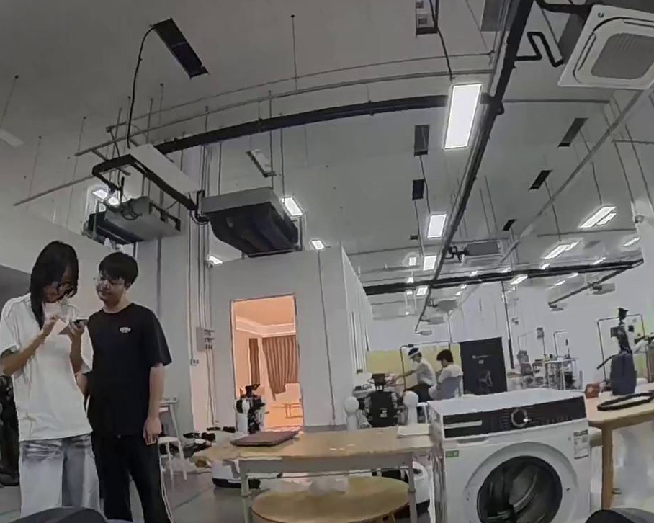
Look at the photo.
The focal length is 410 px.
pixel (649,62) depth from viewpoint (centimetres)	263.9
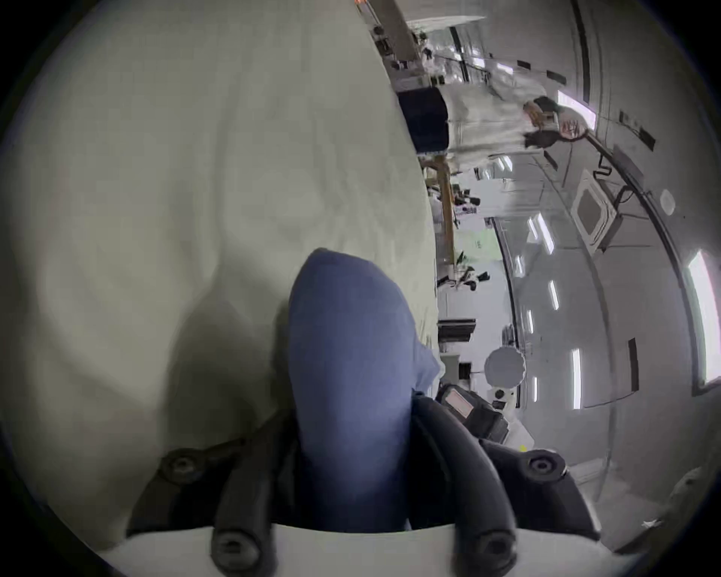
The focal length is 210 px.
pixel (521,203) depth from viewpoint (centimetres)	555.3
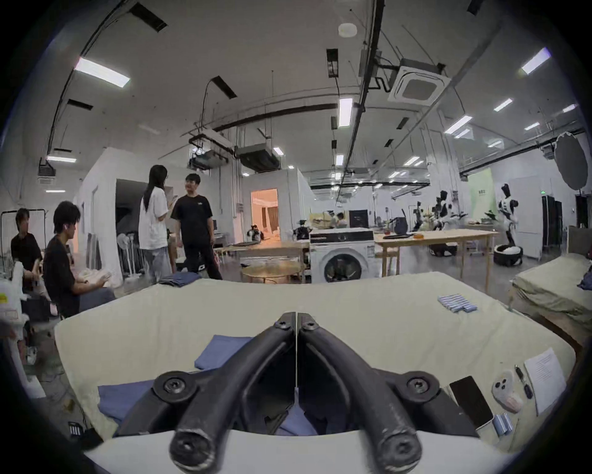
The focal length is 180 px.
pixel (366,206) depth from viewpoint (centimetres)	825.7
